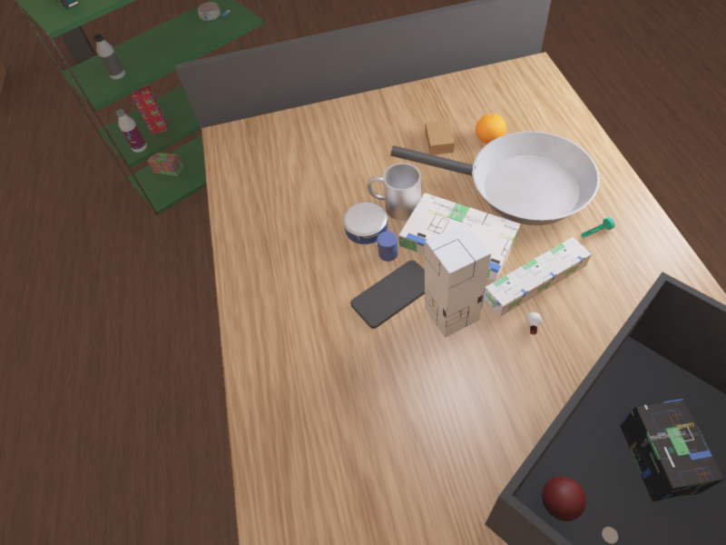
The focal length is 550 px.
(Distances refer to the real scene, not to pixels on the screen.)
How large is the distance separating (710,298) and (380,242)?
1.700 ft

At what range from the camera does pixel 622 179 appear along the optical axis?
109.9 centimetres

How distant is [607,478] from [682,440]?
116 millimetres

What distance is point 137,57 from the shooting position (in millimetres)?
2084

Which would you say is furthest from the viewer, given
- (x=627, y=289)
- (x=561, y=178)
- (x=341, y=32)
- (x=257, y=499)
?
(x=341, y=32)

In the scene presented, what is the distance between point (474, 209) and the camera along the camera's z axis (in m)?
1.043

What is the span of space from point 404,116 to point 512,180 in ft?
1.009

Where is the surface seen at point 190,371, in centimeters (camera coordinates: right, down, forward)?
(-61.8, 35.2, 195.5)

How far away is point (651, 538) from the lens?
733 mm

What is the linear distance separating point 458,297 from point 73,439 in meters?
1.599

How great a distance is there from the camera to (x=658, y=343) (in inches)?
34.00

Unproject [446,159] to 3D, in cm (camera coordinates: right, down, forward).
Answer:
(16.7, -22.7, 109.7)

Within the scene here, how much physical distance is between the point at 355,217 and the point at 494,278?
28.6 cm

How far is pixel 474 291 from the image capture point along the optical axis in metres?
0.851

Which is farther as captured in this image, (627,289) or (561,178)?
(561,178)

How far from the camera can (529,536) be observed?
25.46 inches

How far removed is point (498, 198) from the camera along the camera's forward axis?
109.4 cm

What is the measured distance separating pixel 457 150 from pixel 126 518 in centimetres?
147.3

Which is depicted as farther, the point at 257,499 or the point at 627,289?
the point at 627,289

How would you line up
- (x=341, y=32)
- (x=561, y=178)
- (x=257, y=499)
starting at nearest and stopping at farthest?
(x=257, y=499)
(x=561, y=178)
(x=341, y=32)

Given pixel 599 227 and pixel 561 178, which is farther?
pixel 561 178

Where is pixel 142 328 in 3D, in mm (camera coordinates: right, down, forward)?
(-835, 212, 2076)

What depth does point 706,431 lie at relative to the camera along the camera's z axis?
80.6 centimetres
